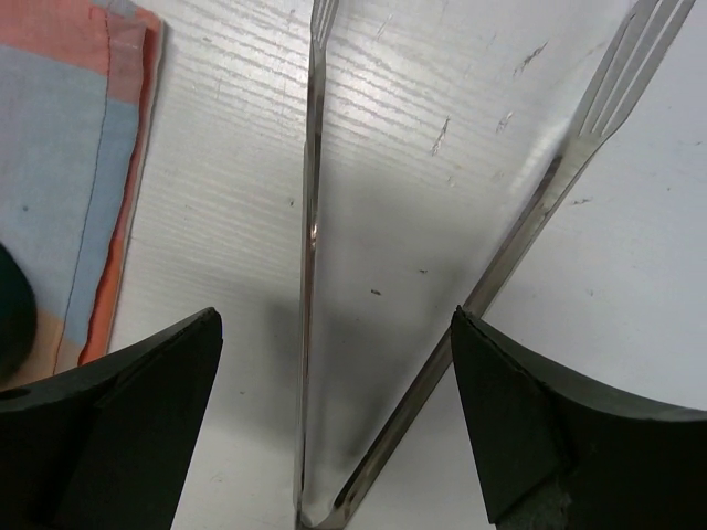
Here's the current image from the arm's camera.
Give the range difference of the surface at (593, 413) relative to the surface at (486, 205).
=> Approximately -11.3 cm.
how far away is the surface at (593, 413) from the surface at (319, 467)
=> 17.1 cm or so.
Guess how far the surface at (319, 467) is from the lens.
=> Maybe 20.8 cm.
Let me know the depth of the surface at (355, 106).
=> Approximately 16.6 cm.
